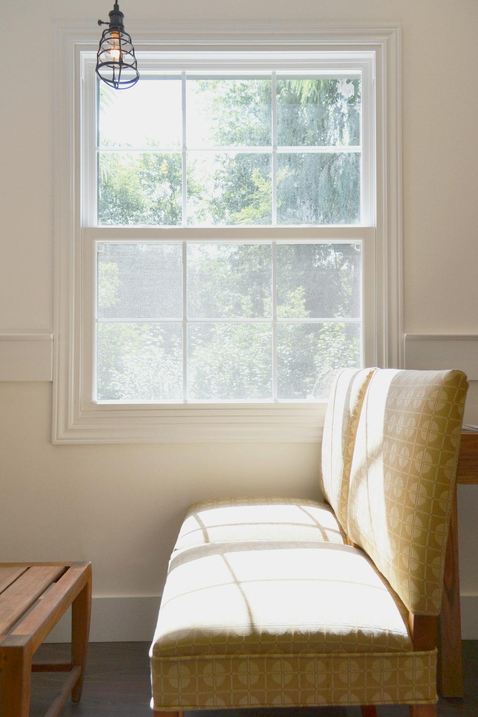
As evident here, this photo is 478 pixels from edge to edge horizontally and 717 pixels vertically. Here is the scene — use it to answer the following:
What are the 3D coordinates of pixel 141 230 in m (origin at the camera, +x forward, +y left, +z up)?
(2.18, 0.41, 0.54)

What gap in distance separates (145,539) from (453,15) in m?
2.55

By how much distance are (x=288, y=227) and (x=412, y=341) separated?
0.71 metres

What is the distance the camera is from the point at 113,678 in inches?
70.2

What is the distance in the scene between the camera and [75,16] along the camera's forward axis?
2148mm

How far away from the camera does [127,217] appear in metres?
2.22

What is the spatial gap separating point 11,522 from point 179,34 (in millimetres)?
2139

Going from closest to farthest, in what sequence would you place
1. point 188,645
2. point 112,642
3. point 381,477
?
point 188,645 < point 381,477 < point 112,642

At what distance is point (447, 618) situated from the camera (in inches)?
67.1

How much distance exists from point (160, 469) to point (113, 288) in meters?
0.79

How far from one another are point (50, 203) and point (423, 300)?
1.61 m

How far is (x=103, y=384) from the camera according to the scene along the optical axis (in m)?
2.19

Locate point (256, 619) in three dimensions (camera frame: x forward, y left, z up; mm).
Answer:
(1093, -38, -553)

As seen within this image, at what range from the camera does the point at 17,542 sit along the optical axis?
6.95 feet

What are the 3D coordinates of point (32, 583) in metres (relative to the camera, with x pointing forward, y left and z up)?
(1.52, 0.61, -0.66)

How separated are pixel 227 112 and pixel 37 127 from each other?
806 mm

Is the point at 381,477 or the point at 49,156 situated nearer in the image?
the point at 381,477

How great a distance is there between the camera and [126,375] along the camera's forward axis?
7.21ft

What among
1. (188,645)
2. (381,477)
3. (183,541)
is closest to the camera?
(188,645)

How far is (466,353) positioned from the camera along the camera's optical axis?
213 centimetres

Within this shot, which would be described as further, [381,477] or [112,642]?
[112,642]

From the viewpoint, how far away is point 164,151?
224cm
